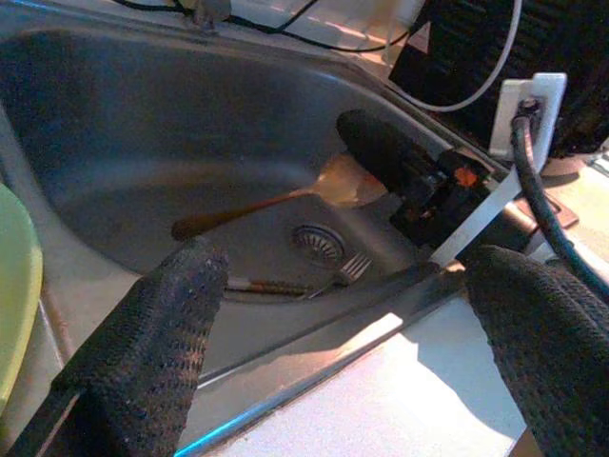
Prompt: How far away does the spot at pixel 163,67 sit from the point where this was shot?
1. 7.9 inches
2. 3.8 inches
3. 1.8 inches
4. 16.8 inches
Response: 4

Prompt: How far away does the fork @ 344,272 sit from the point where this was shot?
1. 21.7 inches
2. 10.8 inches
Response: 1

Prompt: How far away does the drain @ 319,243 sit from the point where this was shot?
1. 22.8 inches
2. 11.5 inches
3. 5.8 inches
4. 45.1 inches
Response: 1

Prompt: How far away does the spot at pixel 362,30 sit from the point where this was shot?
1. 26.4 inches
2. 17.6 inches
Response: 1

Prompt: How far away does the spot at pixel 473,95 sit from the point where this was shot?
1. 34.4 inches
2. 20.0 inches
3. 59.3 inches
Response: 2

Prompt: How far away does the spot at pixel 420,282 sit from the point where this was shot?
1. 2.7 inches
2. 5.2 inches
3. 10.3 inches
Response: 3

